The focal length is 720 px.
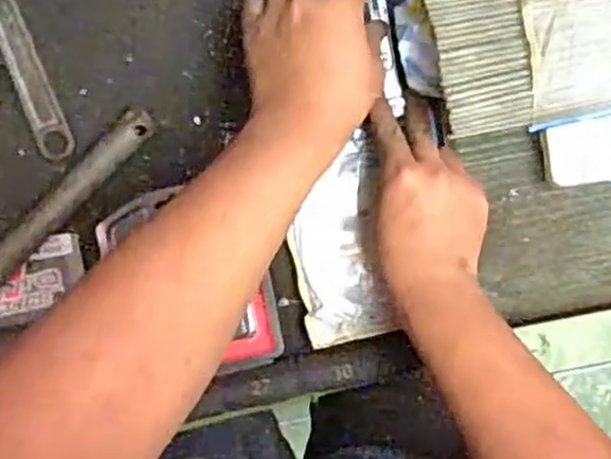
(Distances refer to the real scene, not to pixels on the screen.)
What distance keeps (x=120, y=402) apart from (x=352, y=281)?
250 millimetres

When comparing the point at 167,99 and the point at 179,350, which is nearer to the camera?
the point at 179,350

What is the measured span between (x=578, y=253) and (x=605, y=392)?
0.90 m

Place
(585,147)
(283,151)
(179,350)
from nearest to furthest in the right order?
(179,350) < (283,151) < (585,147)

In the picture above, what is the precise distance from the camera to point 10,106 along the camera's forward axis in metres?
0.56

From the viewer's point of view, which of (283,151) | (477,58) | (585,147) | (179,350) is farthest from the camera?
(585,147)

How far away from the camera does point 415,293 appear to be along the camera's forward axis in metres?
0.48

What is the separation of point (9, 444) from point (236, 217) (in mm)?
142

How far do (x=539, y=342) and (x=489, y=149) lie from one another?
86.2 cm

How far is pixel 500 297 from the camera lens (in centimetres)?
56.8

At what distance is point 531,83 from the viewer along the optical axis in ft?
1.53

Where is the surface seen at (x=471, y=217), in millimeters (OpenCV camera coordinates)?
(117, -8, 494)

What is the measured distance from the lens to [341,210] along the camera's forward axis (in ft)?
1.84

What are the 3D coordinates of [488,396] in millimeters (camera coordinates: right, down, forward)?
(113, 102, 435)

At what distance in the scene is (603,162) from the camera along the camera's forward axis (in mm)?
528

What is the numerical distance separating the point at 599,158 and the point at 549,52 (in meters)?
0.11

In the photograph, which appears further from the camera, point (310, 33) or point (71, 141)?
point (71, 141)

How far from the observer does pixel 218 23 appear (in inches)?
21.89

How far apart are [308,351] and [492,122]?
0.729ft

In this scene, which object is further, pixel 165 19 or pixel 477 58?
pixel 165 19

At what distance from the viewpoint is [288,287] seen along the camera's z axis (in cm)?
56.9

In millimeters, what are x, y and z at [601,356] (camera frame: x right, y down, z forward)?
(567, 245, 1319)

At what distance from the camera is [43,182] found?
1.859ft
